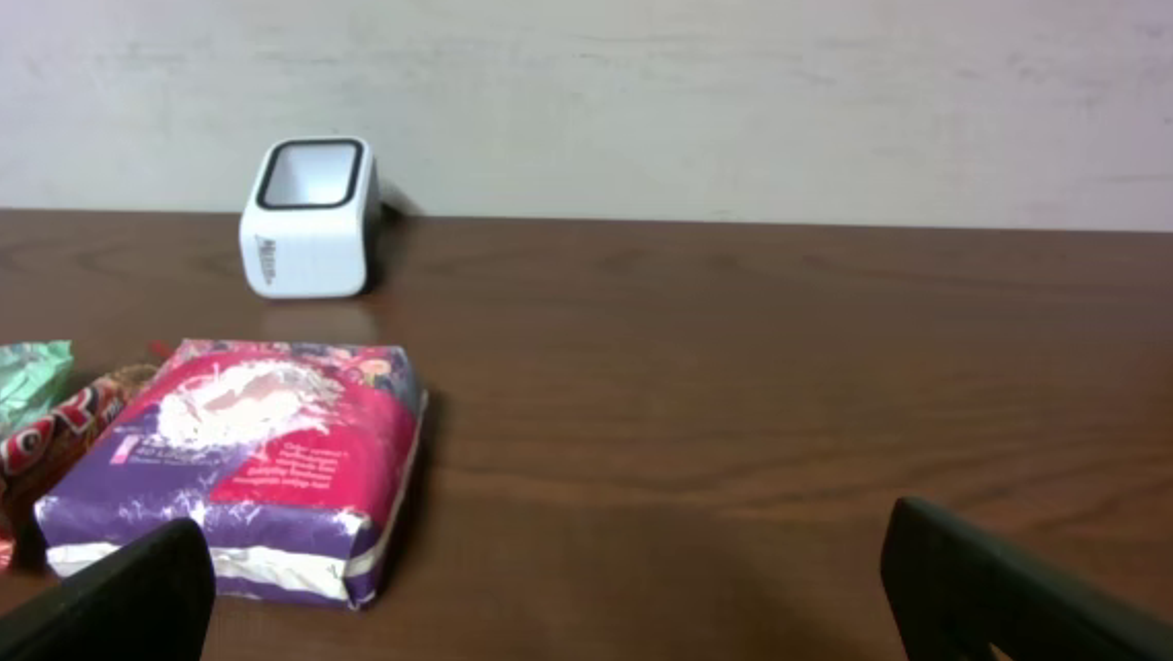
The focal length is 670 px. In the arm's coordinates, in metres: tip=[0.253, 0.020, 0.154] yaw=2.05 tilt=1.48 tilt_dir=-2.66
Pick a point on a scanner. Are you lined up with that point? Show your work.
Scanner: pixel (309, 213)
Where the gripper would land, going straight down: below the picture
Error right in the picture ≈ -0.161 m
Error up in the picture ≈ 0.380 m
Picture right, in the arm's axes = (cos(yaw), sin(yaw)) = (cos(2.05), sin(2.05)) = (-0.461, 0.887)
Picture up, in the arm's axes = (-sin(yaw), cos(yaw)) = (-0.887, -0.461)
Move = error right × picture right + error up × picture up = -0.161 × (-0.461, 0.887) + 0.380 × (-0.887, -0.461) = (-0.263, -0.318) m
New position = tip + move = (0.253, 0.020) + (-0.263, -0.318) = (-0.010, -0.298) m
Length of the move = √((-0.263)² + (-0.318)²) = 0.413 m
Lined up (within 0.02 m)? 0.413 ≥ 0.02, so no
